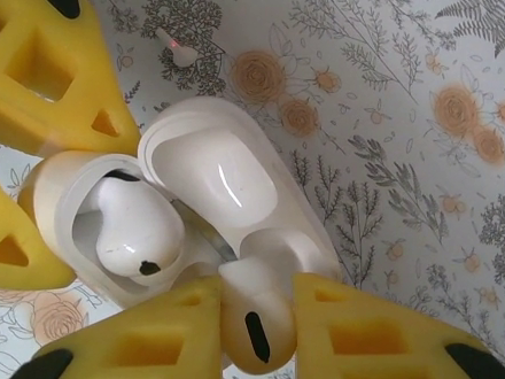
Hey, is the earbud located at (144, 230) more than 0.05 m away from the gripper's fingertips if you measure in a straight line?
No
Which horizontal side of the robot's hand does the floral table cover located at (401, 8) occupy in the photo?
Right
Does the earbud need to move down or up in the image so that it reaches the floral table cover located at (401, 8)?
Up
From where the camera sits, is the floral table cover located at (401, 8) farther or closer than the earbud?
Farther
